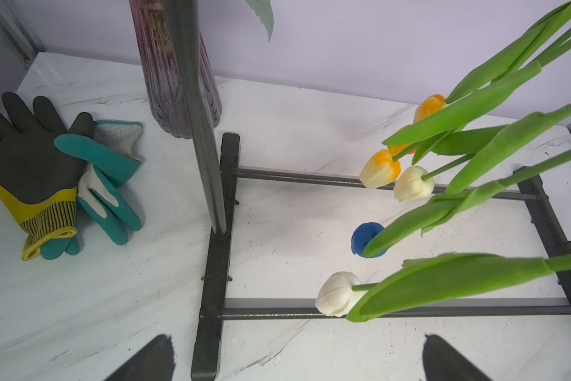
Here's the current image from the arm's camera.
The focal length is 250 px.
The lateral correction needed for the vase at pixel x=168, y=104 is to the left.
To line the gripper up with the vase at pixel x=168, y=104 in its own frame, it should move 7.1 in left and 1.9 in up.
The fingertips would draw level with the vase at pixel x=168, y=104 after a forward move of 12.0 in.
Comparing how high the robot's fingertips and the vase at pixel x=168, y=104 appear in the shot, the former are lower.
